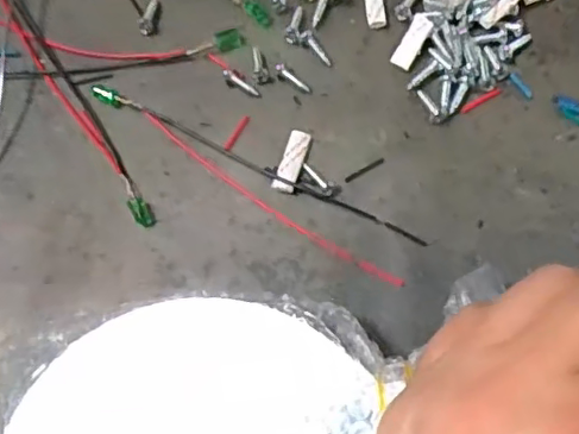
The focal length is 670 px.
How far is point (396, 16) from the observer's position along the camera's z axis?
0.799 ft

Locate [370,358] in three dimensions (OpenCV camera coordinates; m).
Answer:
(0.023, 0.039, 0.182)

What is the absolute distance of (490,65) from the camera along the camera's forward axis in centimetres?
23.4

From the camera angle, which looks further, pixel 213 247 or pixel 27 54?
pixel 27 54

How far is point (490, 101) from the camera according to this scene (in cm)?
23.3

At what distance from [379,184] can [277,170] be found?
0.03 m

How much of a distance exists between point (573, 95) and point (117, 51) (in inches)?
6.34

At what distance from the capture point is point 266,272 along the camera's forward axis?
0.716 ft

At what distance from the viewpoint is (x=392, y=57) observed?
0.786 ft

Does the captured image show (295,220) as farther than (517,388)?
Yes

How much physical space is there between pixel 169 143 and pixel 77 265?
0.168 ft

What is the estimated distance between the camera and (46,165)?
0.780ft

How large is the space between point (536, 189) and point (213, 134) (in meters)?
0.11

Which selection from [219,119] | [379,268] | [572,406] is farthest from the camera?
[219,119]

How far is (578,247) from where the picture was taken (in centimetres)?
21.3

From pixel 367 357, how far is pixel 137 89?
12.7cm

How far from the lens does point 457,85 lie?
0.758ft

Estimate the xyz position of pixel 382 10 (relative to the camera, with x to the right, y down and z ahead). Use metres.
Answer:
(0.033, -0.072, 0.243)

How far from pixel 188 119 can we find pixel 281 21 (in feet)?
0.16

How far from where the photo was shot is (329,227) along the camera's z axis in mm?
221

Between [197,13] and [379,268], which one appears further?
[197,13]

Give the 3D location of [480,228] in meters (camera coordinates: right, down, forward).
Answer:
(0.063, 0.004, 0.217)

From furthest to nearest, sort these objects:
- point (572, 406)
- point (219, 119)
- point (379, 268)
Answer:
point (219, 119), point (379, 268), point (572, 406)
